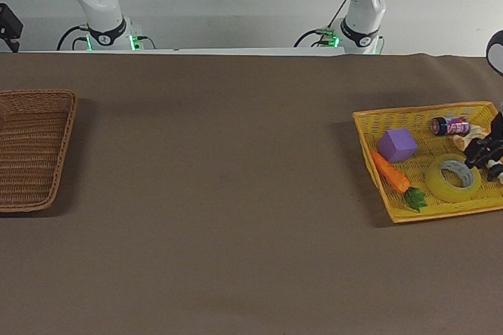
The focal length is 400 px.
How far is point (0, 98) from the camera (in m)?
1.06
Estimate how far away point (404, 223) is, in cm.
91.6
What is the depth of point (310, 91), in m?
1.17
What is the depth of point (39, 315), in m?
0.80
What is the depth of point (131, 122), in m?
1.08
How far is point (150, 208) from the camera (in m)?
0.94
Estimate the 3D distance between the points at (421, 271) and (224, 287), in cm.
42.7
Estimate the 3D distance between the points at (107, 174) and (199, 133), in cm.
25.7
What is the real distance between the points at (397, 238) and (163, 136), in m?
0.62
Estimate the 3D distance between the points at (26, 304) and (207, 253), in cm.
38.0
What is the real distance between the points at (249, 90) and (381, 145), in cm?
39.6
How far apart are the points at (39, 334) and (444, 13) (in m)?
2.04
